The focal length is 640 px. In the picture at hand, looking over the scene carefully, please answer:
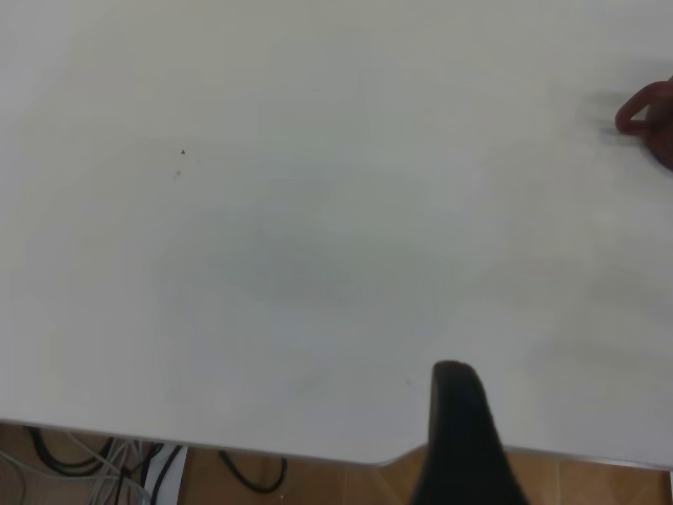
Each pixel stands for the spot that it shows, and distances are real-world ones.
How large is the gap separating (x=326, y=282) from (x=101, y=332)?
176 mm

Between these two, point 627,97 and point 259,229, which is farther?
point 627,97

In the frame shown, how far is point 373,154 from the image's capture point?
0.58 metres

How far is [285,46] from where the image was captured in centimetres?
62.4

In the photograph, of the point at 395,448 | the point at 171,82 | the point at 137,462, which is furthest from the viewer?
the point at 137,462

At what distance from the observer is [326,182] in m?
0.56

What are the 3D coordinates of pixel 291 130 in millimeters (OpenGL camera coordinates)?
(-47, 117, -582)

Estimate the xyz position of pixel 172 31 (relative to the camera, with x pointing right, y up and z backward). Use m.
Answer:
(-0.164, 0.220, -0.624)

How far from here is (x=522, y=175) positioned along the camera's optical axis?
0.58 meters

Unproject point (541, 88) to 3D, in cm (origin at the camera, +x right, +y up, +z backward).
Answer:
(18.8, 16.4, -62.0)

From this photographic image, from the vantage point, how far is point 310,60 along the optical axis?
61.9 cm

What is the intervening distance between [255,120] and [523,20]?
29.5 cm

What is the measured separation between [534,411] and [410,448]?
42.3 cm

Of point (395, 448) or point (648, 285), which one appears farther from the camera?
point (648, 285)

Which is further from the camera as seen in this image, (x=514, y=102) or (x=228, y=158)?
(x=514, y=102)

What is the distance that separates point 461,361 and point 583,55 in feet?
1.14

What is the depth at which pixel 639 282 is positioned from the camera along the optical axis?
0.54m

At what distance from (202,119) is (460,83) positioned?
244 millimetres

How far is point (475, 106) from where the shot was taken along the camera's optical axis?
1.991 ft

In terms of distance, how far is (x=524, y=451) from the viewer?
476 millimetres

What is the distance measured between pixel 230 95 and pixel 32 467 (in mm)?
1240

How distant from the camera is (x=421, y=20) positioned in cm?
64.9

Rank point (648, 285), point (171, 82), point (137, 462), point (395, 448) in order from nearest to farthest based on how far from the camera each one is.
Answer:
point (395, 448)
point (648, 285)
point (171, 82)
point (137, 462)
